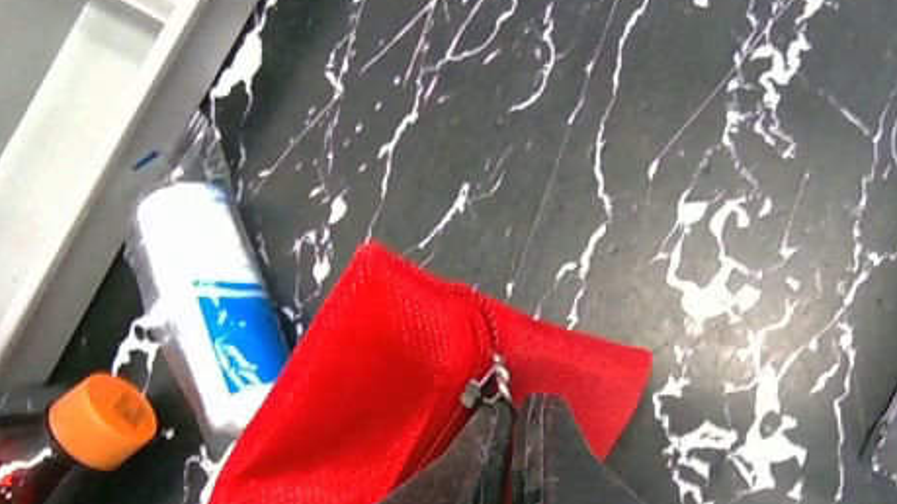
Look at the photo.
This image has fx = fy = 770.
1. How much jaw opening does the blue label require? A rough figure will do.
I'd say 2 centimetres.
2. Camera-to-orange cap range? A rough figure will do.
I'd say 24 centimetres.
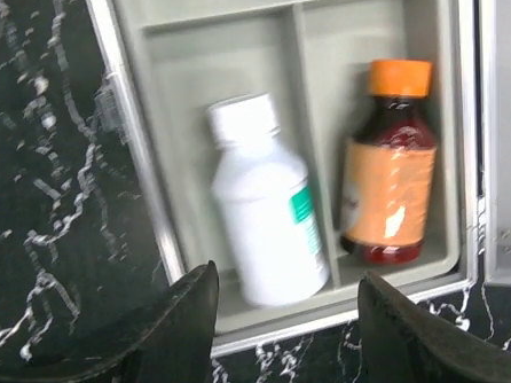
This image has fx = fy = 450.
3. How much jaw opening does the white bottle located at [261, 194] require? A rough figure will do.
I'd say 4 centimetres.
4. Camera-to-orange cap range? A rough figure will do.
I'd say 21 centimetres.
